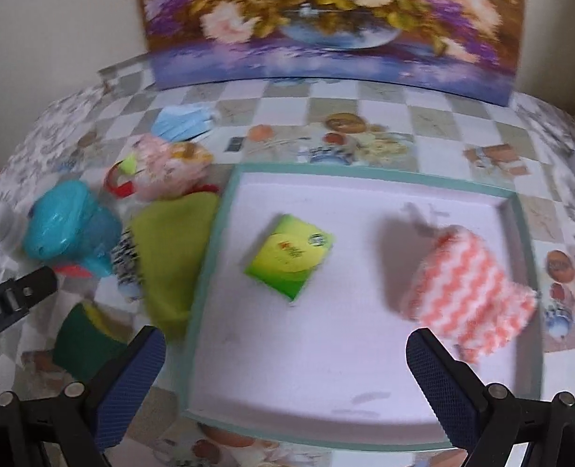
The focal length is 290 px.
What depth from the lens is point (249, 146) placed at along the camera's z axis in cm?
32.9

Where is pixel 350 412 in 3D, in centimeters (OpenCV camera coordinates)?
(4.9, 13.7, 18.7)

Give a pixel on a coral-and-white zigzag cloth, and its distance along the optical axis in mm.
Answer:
[466,297], 171 mm

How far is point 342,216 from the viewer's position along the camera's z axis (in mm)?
268

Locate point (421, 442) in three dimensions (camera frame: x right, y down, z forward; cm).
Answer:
(10.8, 16.4, 16.6)

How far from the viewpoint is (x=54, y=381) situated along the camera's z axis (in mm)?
214

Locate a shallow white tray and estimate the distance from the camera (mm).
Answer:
[209, 269], 233 mm

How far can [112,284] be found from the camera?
0.27m

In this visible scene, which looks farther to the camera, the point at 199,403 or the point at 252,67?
the point at 252,67

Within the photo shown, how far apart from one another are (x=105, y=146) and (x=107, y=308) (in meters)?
0.27

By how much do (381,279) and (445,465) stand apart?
0.18m

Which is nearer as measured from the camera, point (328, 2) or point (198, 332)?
point (198, 332)

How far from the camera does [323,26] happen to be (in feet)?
1.06

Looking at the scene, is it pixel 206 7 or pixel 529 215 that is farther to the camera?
pixel 206 7

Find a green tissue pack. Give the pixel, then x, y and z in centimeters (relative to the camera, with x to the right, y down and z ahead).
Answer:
(288, 256), at (0.1, 1.8, 22.8)

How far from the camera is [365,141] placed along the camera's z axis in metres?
0.31

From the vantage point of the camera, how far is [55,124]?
47.7 cm

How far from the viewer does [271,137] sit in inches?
13.10

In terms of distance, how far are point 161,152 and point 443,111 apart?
14.16 inches

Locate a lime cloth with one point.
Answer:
(172, 251)

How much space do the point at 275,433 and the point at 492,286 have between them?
0.19 metres
